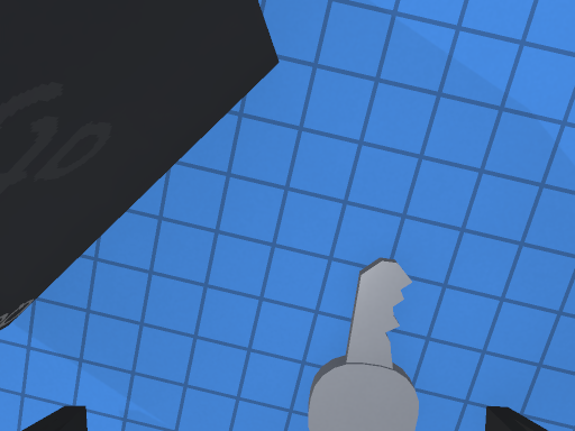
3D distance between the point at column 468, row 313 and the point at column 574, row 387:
24 mm
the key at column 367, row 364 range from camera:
71 mm
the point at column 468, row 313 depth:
72 mm
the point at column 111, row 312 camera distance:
75 mm
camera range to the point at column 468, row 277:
71 mm
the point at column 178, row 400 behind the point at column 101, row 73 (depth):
51 mm
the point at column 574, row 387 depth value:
73 mm
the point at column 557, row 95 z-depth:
65 mm
